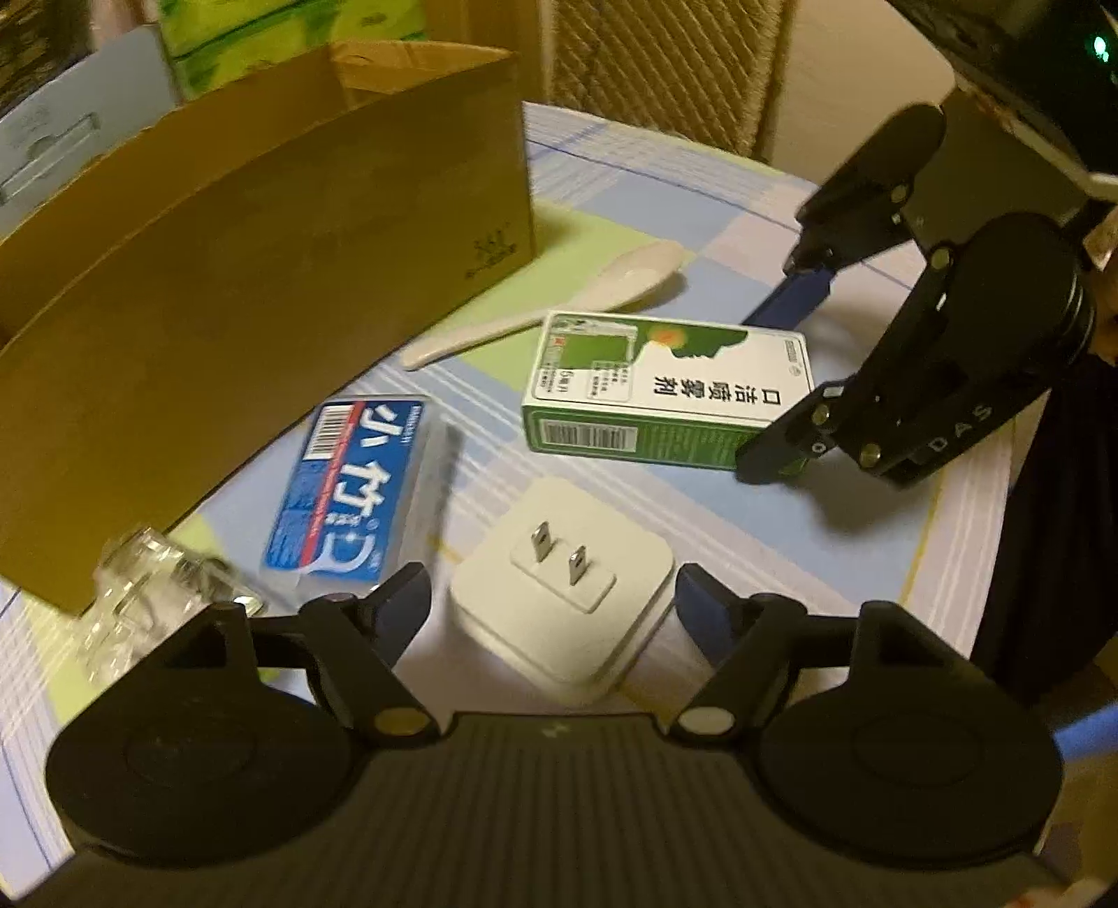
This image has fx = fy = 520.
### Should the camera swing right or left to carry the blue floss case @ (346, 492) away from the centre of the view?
right

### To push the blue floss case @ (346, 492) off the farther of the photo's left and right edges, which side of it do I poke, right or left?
left

